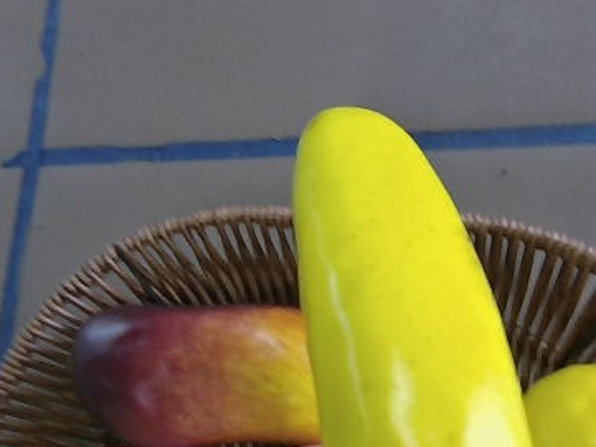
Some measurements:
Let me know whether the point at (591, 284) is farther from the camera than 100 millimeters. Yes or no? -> Yes.
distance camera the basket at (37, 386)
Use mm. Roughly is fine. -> 340
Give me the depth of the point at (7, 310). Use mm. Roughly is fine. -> 395
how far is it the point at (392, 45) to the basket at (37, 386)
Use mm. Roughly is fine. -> 228
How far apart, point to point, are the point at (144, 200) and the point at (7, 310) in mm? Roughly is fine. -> 88
